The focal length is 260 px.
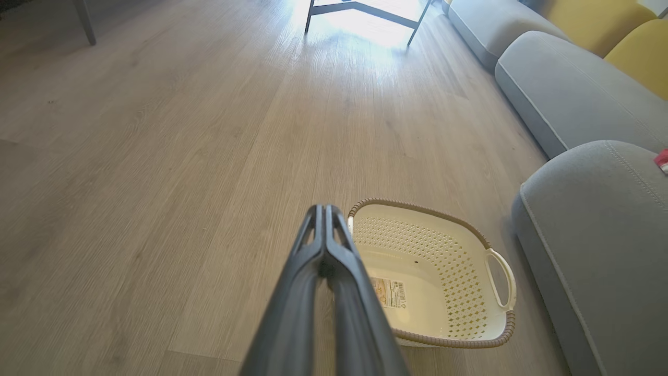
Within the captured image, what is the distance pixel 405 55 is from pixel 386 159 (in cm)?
94.4

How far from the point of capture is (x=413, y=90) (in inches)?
47.16

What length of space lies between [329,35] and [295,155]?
3.045ft

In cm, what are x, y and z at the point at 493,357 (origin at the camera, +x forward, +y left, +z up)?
(50.8, -33.6, -36.8)

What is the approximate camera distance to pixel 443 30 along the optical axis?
2076 mm

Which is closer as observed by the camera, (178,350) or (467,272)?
(178,350)

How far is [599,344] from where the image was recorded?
0.435 meters

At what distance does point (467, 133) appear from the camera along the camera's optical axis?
1078mm

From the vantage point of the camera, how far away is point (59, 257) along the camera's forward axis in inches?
16.84

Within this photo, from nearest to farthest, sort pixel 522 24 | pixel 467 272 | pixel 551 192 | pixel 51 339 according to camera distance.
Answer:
pixel 51 339, pixel 467 272, pixel 551 192, pixel 522 24

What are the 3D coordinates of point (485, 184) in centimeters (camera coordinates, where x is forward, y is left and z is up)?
(88.4, -54.0, -1.6)

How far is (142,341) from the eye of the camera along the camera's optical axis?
0.380 meters

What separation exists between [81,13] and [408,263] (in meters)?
1.183

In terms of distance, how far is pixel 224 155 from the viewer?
2.186 feet

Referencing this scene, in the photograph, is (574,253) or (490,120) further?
(490,120)

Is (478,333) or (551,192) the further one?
(551,192)

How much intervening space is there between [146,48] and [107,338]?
2.995ft

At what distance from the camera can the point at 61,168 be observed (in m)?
0.529

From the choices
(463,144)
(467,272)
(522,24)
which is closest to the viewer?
(467,272)

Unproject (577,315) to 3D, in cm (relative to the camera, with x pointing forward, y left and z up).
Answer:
(48.5, -49.7, -27.4)

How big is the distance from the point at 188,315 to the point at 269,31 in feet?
3.936

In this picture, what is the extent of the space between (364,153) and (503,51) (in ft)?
4.727

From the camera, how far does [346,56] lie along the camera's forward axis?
4.042 feet
